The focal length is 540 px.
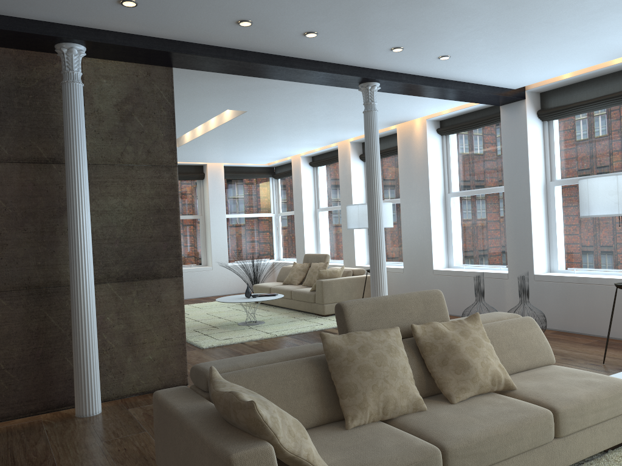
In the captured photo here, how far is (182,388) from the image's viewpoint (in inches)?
107

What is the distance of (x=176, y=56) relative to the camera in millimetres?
4588

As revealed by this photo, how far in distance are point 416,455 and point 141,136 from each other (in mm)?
3599

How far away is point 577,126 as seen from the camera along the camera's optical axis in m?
6.62

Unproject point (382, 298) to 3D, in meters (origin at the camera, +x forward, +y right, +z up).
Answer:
(3.17, 0.42, -0.39)

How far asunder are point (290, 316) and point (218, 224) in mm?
4346

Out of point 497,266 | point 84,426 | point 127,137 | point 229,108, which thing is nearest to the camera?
point 84,426

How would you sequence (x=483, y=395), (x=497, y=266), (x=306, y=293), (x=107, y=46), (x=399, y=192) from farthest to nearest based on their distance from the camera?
(x=399, y=192), (x=306, y=293), (x=497, y=266), (x=107, y=46), (x=483, y=395)

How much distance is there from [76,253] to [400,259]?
632cm

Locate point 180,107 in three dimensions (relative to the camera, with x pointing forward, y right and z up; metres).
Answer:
(6.78, -1.64, 1.58)

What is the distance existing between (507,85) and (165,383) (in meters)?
5.10

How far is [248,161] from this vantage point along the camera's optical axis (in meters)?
12.1

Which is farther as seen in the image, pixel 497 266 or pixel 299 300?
pixel 299 300

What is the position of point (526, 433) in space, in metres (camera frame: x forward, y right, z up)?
(2.64, 1.06, -0.98)

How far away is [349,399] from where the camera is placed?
2.63 meters

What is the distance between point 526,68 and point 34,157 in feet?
16.1

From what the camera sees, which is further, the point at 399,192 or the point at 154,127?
the point at 399,192

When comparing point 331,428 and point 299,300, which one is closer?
point 331,428

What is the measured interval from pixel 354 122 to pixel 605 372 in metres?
4.98

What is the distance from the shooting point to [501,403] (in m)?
2.86

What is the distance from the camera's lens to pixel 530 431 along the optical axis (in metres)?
2.66

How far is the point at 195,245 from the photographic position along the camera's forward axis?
40.5ft

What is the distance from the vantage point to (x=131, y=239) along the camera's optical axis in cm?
468
